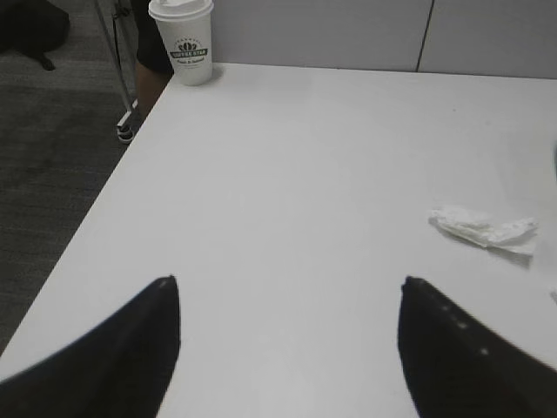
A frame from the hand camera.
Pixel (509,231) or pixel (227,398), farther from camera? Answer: pixel (509,231)
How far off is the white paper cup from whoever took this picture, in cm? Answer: roughly 60.4 centimeters
